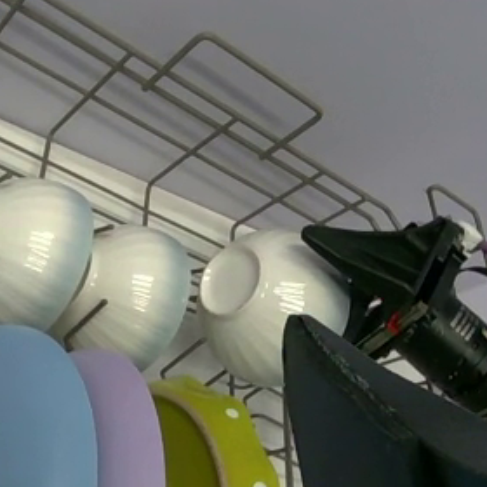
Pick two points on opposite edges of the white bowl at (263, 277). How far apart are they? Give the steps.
Real size ≈ 10.4 cm
Edge pixels: (212, 352), (318, 257)
Size in pixels = sqrt((318 - 212)^2 + (352 - 257)^2) = 142 px
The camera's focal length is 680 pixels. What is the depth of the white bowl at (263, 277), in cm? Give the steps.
Distance = focal length * real size / size in pixels = 680 * 10.4 / 142 = 49.8 cm
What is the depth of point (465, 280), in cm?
87.7
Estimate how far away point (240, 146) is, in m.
0.607
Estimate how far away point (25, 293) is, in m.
0.416
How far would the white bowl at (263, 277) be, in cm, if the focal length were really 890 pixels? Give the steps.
Distance = focal length * real size / size in pixels = 890 * 10.4 / 142 = 65.2 cm
